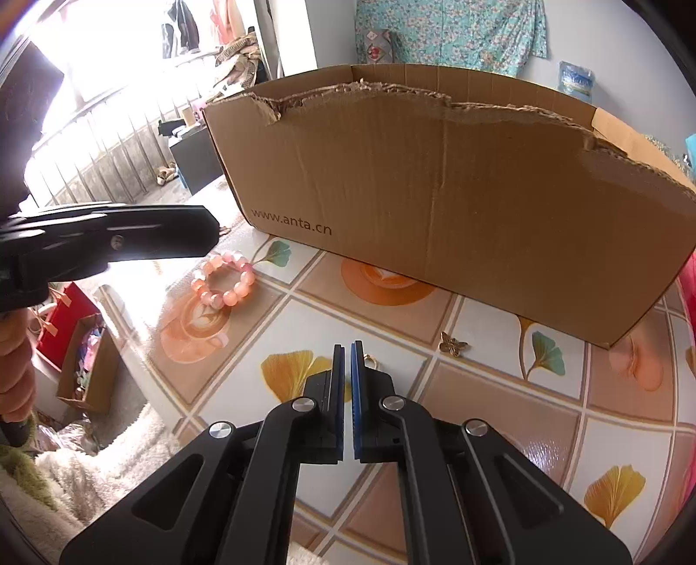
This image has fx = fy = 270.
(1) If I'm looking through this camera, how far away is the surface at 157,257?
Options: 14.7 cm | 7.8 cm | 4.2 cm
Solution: 7.8 cm
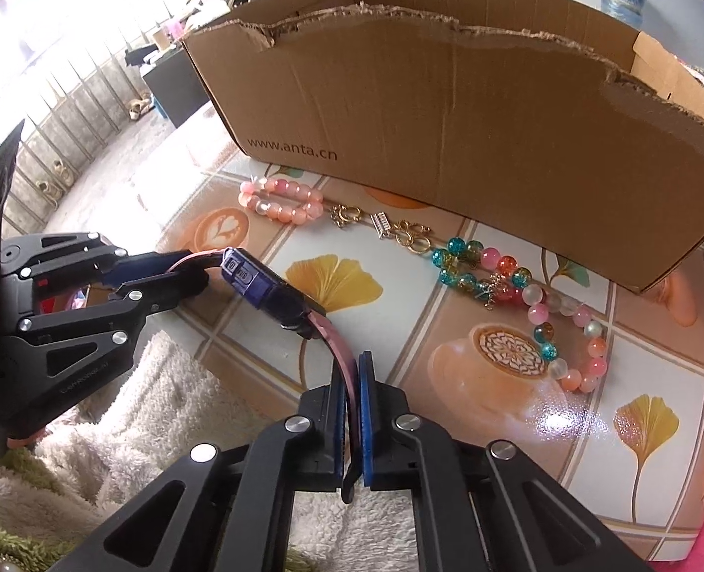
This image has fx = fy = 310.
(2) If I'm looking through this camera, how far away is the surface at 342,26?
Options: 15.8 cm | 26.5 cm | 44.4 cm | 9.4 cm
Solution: 9.4 cm
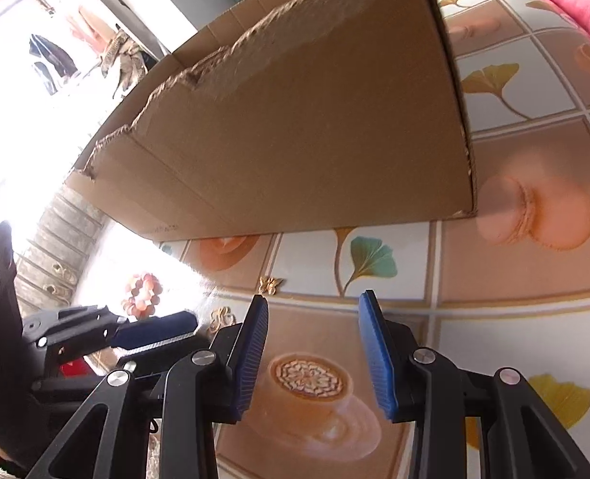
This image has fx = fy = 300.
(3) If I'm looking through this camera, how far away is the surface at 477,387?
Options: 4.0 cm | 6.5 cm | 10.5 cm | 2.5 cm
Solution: 6.5 cm
